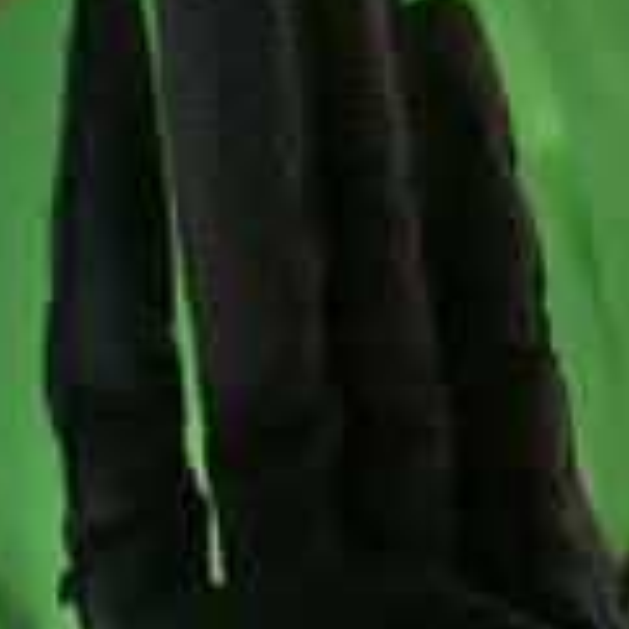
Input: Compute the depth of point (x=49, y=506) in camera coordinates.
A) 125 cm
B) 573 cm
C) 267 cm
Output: A)
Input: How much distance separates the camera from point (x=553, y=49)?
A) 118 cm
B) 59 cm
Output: A)
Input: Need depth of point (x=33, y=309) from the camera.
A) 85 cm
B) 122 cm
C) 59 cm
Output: B)
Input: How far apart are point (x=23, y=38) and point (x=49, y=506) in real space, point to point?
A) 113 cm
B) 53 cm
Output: B)
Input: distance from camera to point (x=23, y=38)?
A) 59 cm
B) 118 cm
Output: B)
